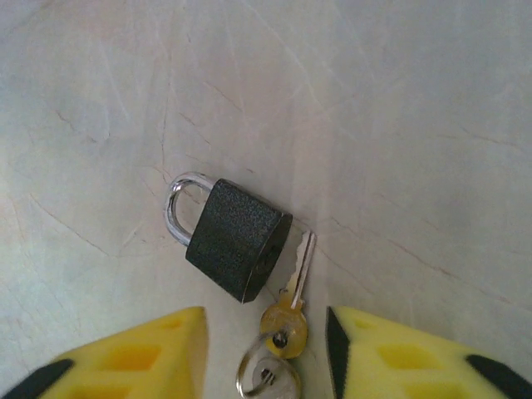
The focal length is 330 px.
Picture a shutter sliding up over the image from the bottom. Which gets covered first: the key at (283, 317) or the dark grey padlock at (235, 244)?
the key

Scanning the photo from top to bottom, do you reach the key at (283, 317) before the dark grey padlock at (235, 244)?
no

